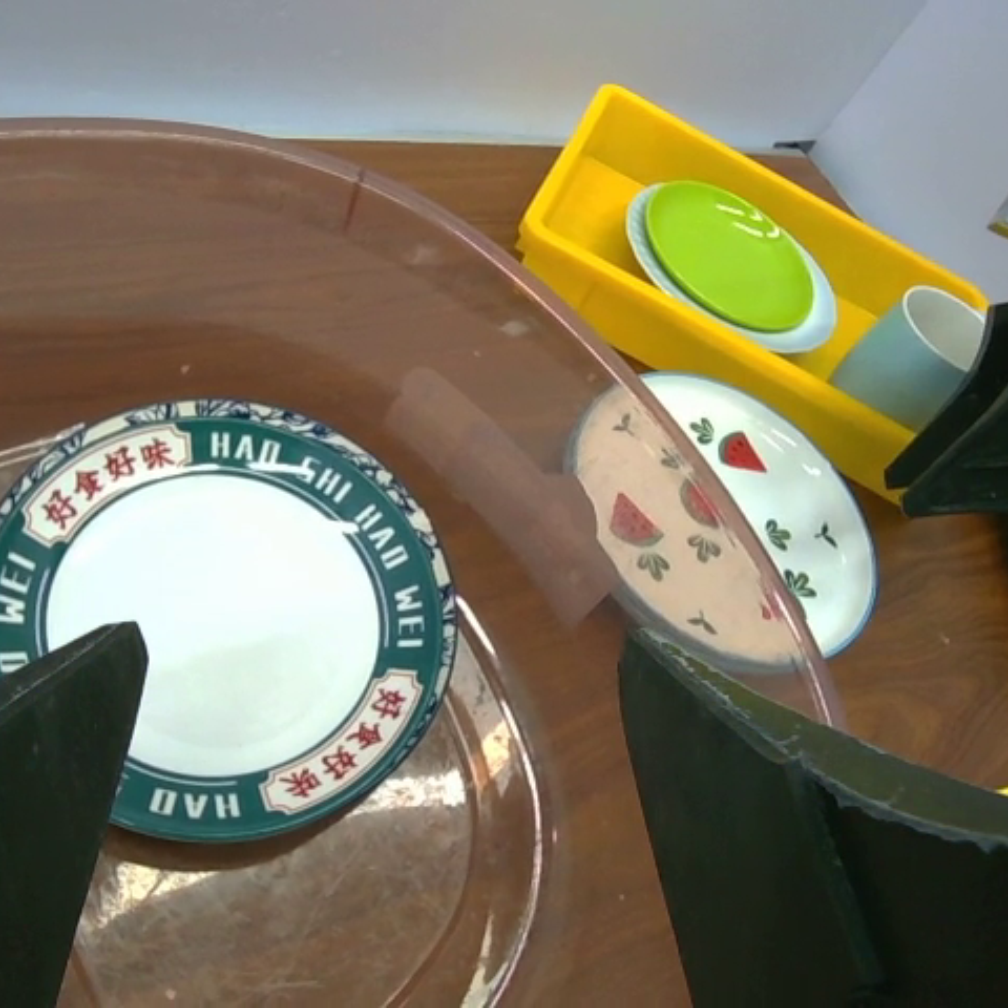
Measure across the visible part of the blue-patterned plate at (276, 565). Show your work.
Physical size ~ 21.0 cm
Opposite edges: (59, 444), (381, 781)
Apparent size = sqrt((381 - 59)**2 + (781 - 444)**2) = 466 px
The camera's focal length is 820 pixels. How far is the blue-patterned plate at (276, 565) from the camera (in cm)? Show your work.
Depth = focal length * physical size / apparent size = 820 * 21.0 / 466 = 37.0 cm
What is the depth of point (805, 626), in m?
0.287
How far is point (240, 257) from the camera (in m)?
0.371
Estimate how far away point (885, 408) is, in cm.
56.5
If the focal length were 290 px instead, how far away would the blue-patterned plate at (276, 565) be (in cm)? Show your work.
Depth = focal length * physical size / apparent size = 290 * 21.0 / 466 = 13.1 cm
